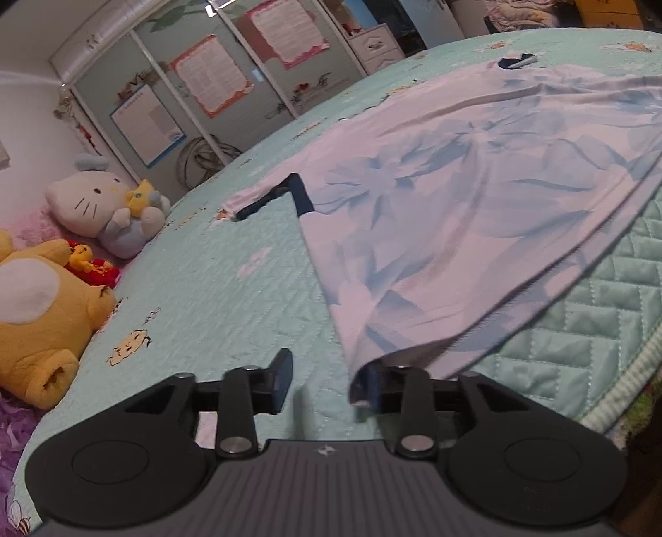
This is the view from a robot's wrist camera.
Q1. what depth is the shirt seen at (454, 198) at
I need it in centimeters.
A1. 22.1

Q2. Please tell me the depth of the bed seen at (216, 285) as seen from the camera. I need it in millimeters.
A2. 358

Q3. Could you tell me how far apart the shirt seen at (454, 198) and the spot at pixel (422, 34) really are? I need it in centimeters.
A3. 382.0

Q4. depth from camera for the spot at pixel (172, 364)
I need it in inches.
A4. 10.8

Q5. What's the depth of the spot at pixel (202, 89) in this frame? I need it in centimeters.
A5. 195.1

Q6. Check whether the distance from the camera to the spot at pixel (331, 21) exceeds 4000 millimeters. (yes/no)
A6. no

